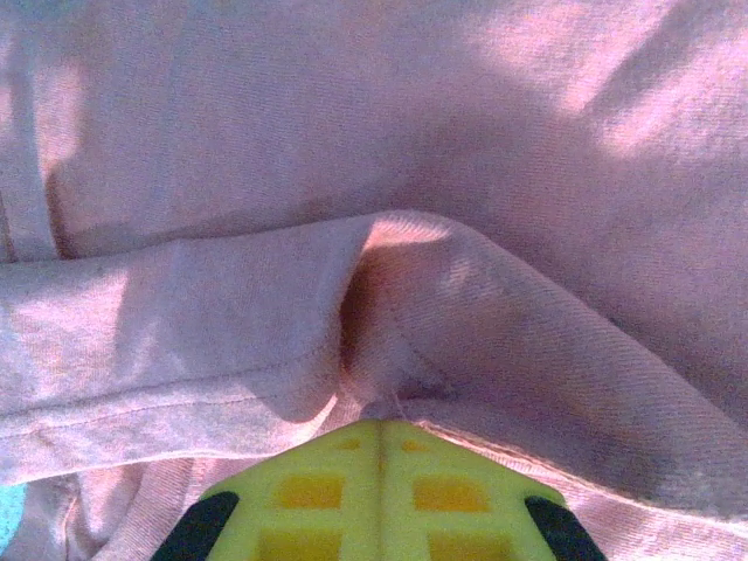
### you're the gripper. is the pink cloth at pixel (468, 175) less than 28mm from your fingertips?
No.

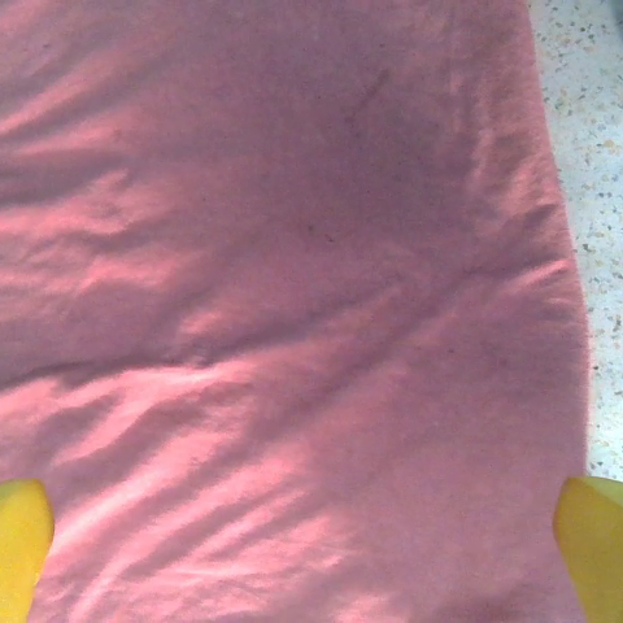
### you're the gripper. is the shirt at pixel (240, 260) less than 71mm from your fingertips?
No.

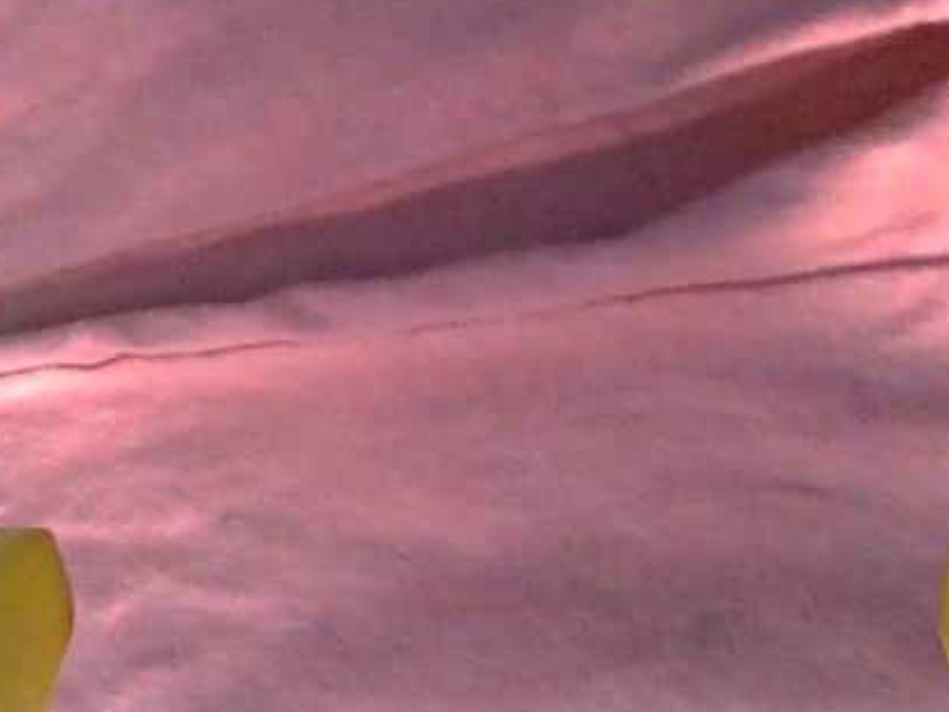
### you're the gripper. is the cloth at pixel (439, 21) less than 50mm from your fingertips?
No.

